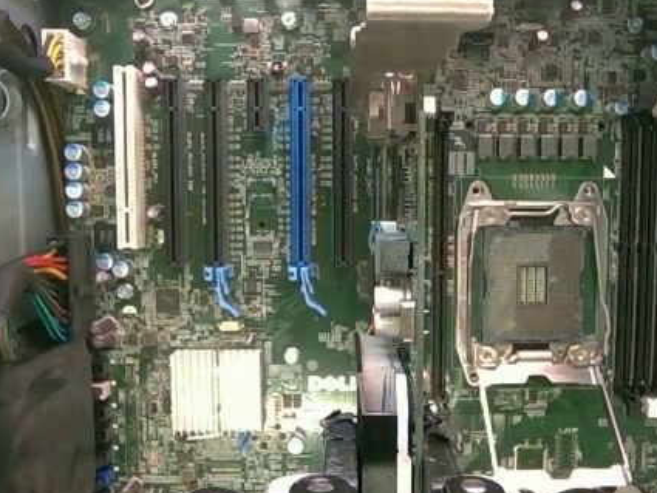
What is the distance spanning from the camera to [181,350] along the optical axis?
305 mm

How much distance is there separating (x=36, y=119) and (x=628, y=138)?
11.22 inches

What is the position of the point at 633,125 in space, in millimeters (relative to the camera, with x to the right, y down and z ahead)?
(149, -59, 290)

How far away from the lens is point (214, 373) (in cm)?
30.4

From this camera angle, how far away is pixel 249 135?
0.300 m

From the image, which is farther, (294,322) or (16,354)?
(294,322)

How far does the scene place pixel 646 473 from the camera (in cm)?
30.8

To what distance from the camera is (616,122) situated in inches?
11.66

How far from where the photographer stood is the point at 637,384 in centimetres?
30.0

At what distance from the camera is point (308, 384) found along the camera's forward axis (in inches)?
12.10

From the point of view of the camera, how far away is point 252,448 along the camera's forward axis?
310mm

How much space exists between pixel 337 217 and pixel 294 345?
0.223ft

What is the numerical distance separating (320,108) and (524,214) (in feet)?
0.371

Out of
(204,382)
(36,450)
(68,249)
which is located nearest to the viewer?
(36,450)

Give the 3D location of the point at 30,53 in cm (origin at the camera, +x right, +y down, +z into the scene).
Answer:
(-12.9, -8.4, 26.7)

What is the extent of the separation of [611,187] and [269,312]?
0.182m

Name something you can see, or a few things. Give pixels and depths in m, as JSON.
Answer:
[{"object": "motherboard", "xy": [248, 282], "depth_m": 0.304}]

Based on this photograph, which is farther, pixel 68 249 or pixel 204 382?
pixel 204 382
